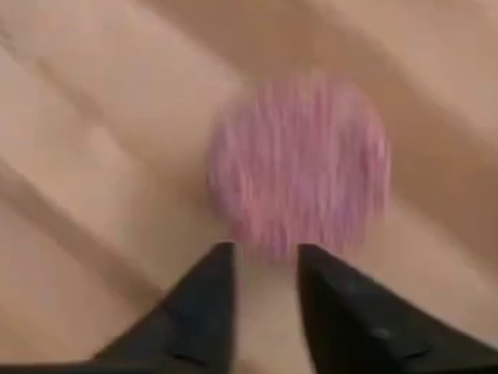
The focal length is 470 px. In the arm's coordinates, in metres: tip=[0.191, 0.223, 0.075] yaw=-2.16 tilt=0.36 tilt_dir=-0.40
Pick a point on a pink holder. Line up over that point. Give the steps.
Pink holder: at (297, 168)
Going straight down, the gripper lands at: (272, 239)
Gap right in the picture ~ 0.007 m
Gap up in the picture ~ 0.023 m
Picture right, in the arm's axes = (cos(yaw), sin(yaw)) = (cos(-2.16), sin(-2.16)) = (-0.556, -0.831)
Picture up, in the arm's axes = (-sin(yaw), cos(yaw)) = (0.831, -0.556)
Move = gap right * picture right + gap up * picture up = 0.007 * (-0.556, -0.831) + 0.023 * (0.831, -0.556) = (0.015, -0.019) m
Goal = tip + move = (0.191, 0.223) + (0.015, -0.019) = (0.206, 0.204) m
Distance to move = sqrt(0.015**2 + (-0.019)**2) = 0.024 m
Lined up before the move (within 0.02 m)? 0.024 >= 0.02, so no
